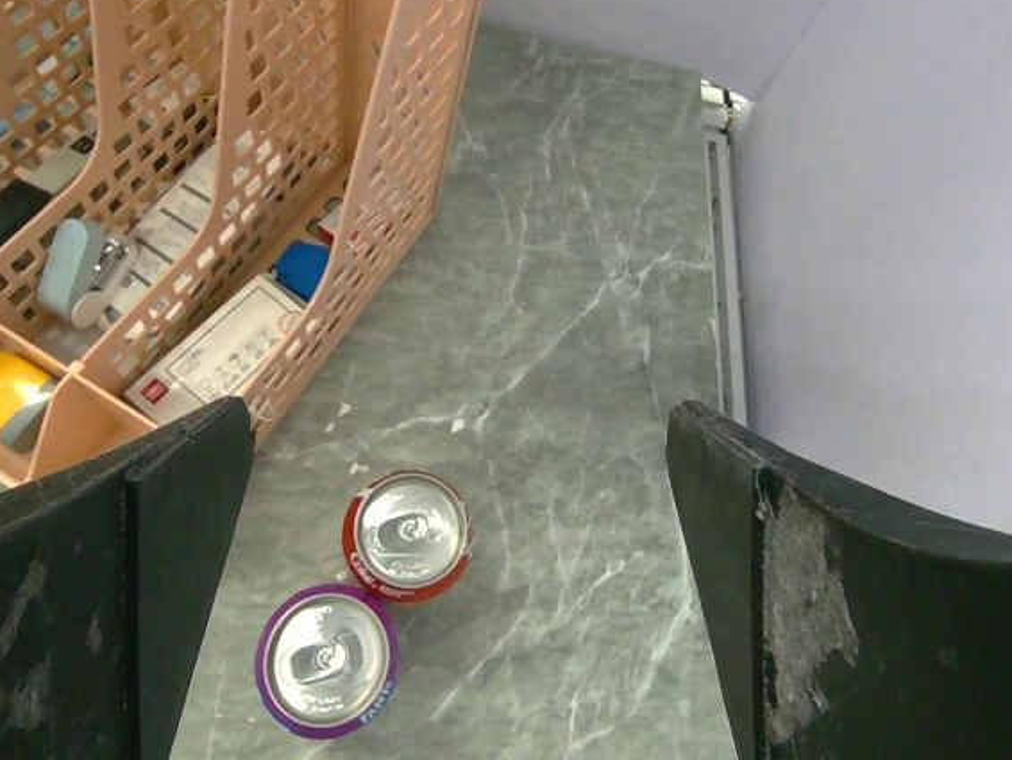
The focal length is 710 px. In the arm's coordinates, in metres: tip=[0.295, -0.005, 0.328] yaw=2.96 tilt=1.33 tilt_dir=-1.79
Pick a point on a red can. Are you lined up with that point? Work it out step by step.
Red can: at (406, 537)
Where the gripper would land if lowered straight down: (407, 547)
Error right in the image ≈ -0.001 m
Error up in the image ≈ 0.005 m
Image right, in the arm's axes = (cos(yaw), sin(yaw)) = (cos(2.96), sin(2.96)) = (-0.984, 0.181)
Image up, in the arm's axes = (-sin(yaw), cos(yaw)) = (-0.181, -0.984)
Move = error right × image right + error up × image up = -0.001 × (-0.984, 0.181) + 0.005 × (-0.181, -0.984) = (0.000, -0.005) m
New position = tip + move = (0.295, -0.005) + (0.000, -0.005) = (0.295, -0.010) m
Length of the move = √(0.000² + (-0.005)²) = 0.005 m
Lined up (within 0.02 m)? 0.005 < 0.02, so yes
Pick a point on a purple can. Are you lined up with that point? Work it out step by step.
Purple can: at (326, 662)
Where the gripper would land if lowered straight down: (407, 547)
Error right in the image ≈ -0.034 m
Error up in the image ≈ -0.050 m
Image right, in the arm's axes = (cos(yaw), sin(yaw)) = (cos(2.96), sin(2.96)) = (-0.984, 0.181)
Image up, in the arm's axes = (-sin(yaw), cos(yaw)) = (-0.181, -0.984)
Move = error right × image right + error up × image up = -0.034 × (-0.984, 0.181) + (-0.050) × (-0.181, -0.984) = (0.043, 0.043) m
New position = tip + move = (0.295, -0.005) + (0.043, 0.043) = (0.338, 0.038) m
Length of the move = √(0.043² + 0.043²) = 0.061 m
Lined up (within 0.02 m)? 0.061 ≥ 0.02, so no
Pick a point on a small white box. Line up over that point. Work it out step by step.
Small white box: at (215, 362)
Where the gripper would land if lowered straight down: (407, 547)
Error right in the image ≈ -0.119 m
Error up in the image ≈ 0.116 m
Image right, in the arm's axes = (cos(yaw), sin(yaw)) = (cos(2.96), sin(2.96)) = (-0.984, 0.181)
Image up, in the arm's axes = (-sin(yaw), cos(yaw)) = (-0.181, -0.984)
Move = error right × image right + error up × image up = -0.119 × (-0.984, 0.181) + 0.116 × (-0.181, -0.984) = (0.096, -0.136) m
New position = tip + move = (0.295, -0.005) + (0.096, -0.136) = (0.391, -0.141) m
Length of the move = √(0.096² + (-0.136)²) = 0.166 m
Lined up already (within 0.02 m)? 0.166 ≥ 0.02, so no
